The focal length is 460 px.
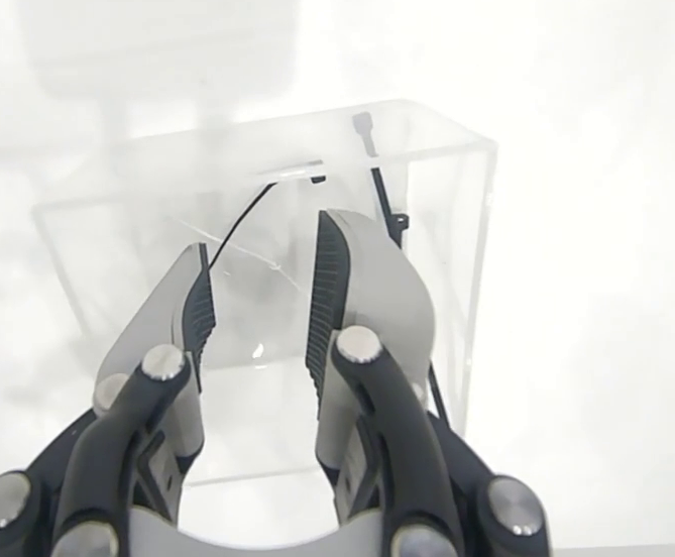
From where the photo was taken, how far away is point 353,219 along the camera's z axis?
11.0 cm

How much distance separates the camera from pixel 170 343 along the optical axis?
9.1 centimetres

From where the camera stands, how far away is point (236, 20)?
0.106 metres

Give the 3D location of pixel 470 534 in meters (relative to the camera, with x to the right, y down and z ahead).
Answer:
(0.019, 0.038, 0.076)

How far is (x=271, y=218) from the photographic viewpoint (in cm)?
13.9

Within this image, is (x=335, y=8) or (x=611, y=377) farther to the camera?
(x=611, y=377)

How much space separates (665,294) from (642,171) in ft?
0.177

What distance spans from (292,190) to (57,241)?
0.253 feet

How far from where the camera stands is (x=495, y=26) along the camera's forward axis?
0.120 m

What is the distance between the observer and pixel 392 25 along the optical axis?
115 mm

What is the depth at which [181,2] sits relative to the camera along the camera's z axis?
0.332 ft

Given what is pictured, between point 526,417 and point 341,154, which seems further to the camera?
point 526,417

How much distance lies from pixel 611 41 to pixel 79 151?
14.8cm

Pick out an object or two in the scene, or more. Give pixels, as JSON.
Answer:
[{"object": "clear box", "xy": [477, 227]}]

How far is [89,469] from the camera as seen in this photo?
0.065 m

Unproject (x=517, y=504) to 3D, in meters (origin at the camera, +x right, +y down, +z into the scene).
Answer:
(0.026, 0.034, 0.077)

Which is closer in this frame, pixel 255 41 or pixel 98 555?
pixel 98 555
